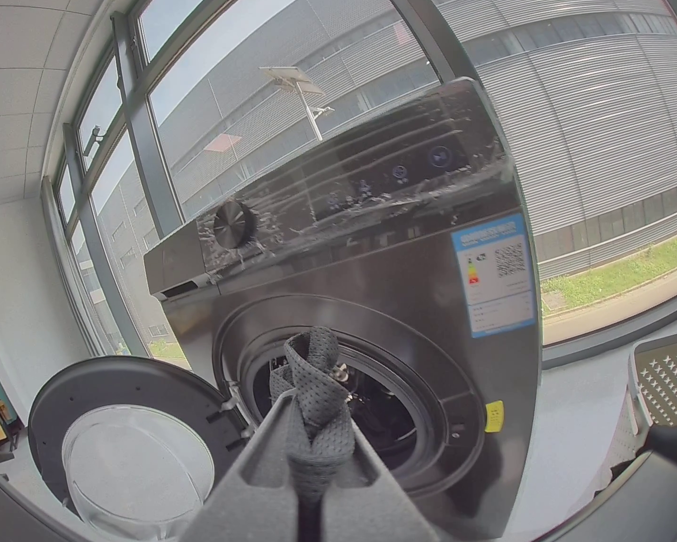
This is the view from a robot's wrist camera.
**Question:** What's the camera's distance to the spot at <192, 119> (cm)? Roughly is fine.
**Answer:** 105

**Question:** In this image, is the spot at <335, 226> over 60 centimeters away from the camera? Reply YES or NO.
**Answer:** NO

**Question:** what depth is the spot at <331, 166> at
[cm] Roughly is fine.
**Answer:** 23

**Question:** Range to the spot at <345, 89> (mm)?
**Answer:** 801

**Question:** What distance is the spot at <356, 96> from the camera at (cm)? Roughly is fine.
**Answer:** 80

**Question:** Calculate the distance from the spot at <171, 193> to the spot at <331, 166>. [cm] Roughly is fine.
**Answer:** 138

